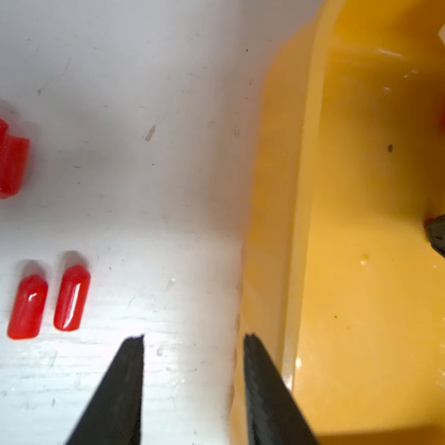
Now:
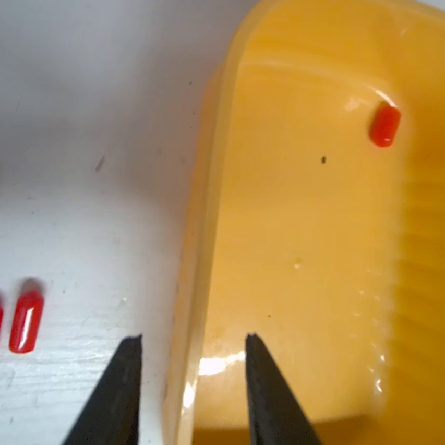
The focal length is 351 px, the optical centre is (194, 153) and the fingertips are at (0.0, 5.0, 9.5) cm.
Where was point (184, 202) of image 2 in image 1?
[237, 178]
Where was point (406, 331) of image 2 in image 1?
out of view
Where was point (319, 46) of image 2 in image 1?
[394, 17]
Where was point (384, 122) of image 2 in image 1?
out of view
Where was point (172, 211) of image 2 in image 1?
[223, 187]
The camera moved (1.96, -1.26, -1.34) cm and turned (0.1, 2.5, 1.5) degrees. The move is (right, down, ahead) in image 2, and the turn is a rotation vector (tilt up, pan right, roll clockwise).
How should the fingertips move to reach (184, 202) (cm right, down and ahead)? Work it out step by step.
Same point in image 1: (237, 178)
Lens distortion: small
With the camera's turn undone = (237, 178) rotated by (-0.1, -2.5, -1.5) degrees = (222, 178)
Disparity in x = 222 - 184 = 38 px
Pixels from centre = 222 - 194 = 28 px
Depth = (focal length * move right - pixels from centre * move ahead) / disparity = (351 * 1.96 - 28 * (-1.34)) / 38 = (687.96 - (-37.52)) / 38 = 725.48 / 38 = 19.1 cm
Right of the camera ≈ -0.5 cm
Down from the camera ≈ 2.5 cm
From the fingertips = (right, down, depth) - fingertips = (-0.5, 2.5, 19.1) - (0.0, 5.0, 9.5) = (-0.5, -2.5, 9.6) cm
Between the fingers? no
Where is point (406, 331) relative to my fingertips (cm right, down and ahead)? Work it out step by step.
Same point in image 1: out of view, so can't triangulate
Estimated depth ≈ 20.7 cm
Right of the camera ≈ 12.6 cm
Down from the camera ≈ 9.9 cm
From the fingertips = (right, down, depth) - fingertips = (12.6, 9.9, 20.7) - (0.0, 5.0, 9.5) = (12.6, 4.9, 11.2) cm
Between the fingers? no
